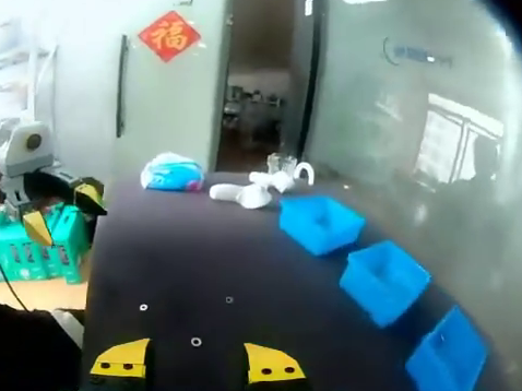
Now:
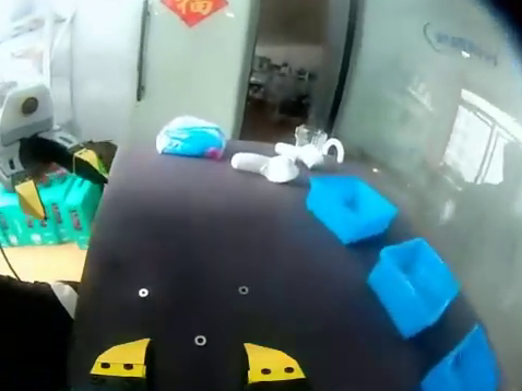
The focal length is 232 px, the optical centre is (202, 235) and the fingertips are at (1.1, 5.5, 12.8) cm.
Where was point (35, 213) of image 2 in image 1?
[43, 240]
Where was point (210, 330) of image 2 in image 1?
[205, 332]
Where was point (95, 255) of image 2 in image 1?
[96, 274]
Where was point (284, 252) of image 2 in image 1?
[262, 267]
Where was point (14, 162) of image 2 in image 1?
[20, 193]
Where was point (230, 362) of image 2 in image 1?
[229, 362]
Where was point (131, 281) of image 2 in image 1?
[129, 295]
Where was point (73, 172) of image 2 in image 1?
[74, 205]
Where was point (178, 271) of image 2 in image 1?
[171, 285]
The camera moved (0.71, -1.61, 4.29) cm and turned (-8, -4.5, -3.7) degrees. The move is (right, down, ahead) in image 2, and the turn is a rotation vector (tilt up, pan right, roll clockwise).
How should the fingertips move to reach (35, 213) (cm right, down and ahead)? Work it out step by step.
Same point in image 1: (43, 240)
Lens distortion: too large to triangulate
Estimated depth ≈ 17.1 cm
Right of the camera ≈ -15.3 cm
Down from the camera ≈ -2.0 cm
From the fingertips = (right, down, depth) - fingertips = (-15.3, -2.0, 17.1) - (1.1, 5.5, 12.8) = (-16.4, -7.5, 4.3) cm
If I closed now, would that point be between the fingertips? no
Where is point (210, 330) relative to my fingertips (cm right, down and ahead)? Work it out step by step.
Same point in image 1: (205, 332)
Lens distortion: small
Corrected for the turn = (205, 332) rotated by (8, 4.5, 3.7) degrees = (218, 297)
Parallax in y = 297 - 330 = -33 px
Pixels from centre = 297 - 235 = 62 px
Depth = (focal length · move down - pixels from centre · move ahead) / parallax = (232 · (-1.61) - 62 · 4.29) / (-33) = (-373.52 - 265.98) / (-33) = -639.5 / (-33) = 19.4 cm
Right of the camera ≈ 0.7 cm
Down from the camera ≈ 8.4 cm
From the fingertips = (right, down, depth) - fingertips = (0.7, 8.4, 19.4) - (1.1, 5.5, 12.8) = (-0.4, 2.9, 6.6) cm
If I closed now, would that point be between the fingertips? no
